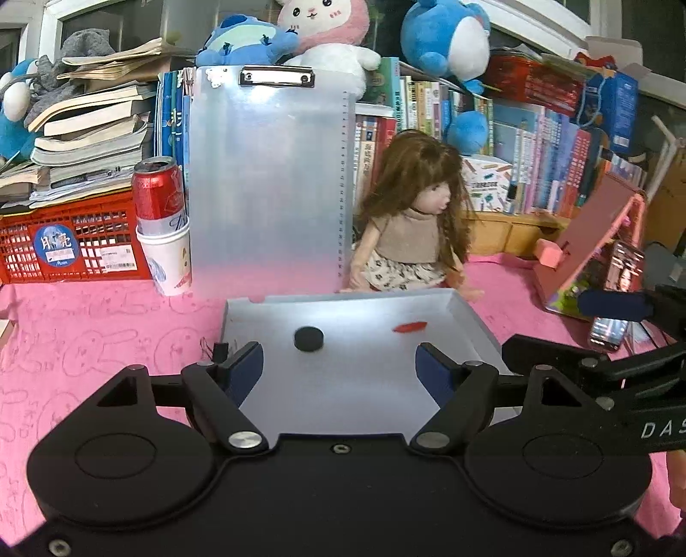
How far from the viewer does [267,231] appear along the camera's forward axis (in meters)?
0.41

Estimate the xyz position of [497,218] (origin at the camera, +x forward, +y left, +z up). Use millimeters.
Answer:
(542, -292, 95)

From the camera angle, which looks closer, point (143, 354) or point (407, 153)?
point (143, 354)

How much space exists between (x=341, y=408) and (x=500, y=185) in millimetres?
470

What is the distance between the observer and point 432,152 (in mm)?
373

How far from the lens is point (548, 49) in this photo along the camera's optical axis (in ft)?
1.75

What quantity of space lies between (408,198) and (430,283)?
0.14 metres

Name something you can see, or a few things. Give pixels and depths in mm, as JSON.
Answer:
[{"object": "doll", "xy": [412, 232], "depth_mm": 438}, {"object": "paper cup", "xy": [169, 262], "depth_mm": 369}, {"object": "red can", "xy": [157, 195], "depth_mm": 314}, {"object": "standing clipboard", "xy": [270, 184], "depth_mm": 402}, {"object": "bench", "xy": [86, 343], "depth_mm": 294}, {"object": "black puck", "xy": [309, 339], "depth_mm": 345}]

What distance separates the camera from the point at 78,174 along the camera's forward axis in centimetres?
30.9

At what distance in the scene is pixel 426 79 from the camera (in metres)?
0.46

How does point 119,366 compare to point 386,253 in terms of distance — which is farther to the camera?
point 386,253

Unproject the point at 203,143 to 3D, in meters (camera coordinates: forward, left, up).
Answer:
(0.365, 0.177, 0.163)

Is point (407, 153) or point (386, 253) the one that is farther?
point (386, 253)

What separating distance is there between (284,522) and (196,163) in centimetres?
41.6

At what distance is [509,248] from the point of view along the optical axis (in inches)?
22.61

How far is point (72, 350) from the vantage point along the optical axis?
0.912 feet

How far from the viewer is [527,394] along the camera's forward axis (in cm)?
7.2

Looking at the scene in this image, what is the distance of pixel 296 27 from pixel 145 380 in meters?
0.54
